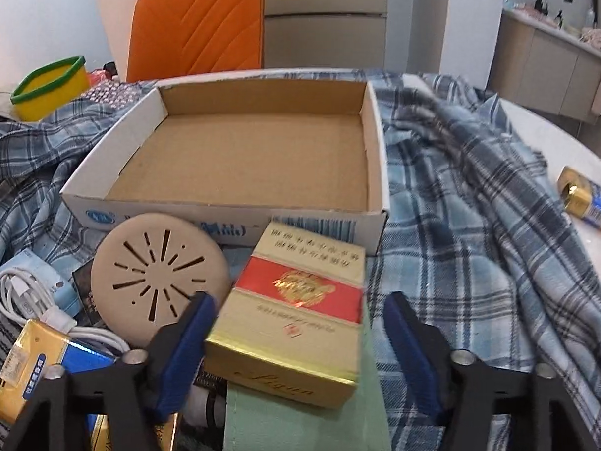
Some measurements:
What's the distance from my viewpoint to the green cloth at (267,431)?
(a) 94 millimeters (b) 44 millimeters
a
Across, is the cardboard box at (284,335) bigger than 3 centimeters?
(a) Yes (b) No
a
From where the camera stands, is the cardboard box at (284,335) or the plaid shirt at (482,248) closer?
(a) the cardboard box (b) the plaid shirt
a
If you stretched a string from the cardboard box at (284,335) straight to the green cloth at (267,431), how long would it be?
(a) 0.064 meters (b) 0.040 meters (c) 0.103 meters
b
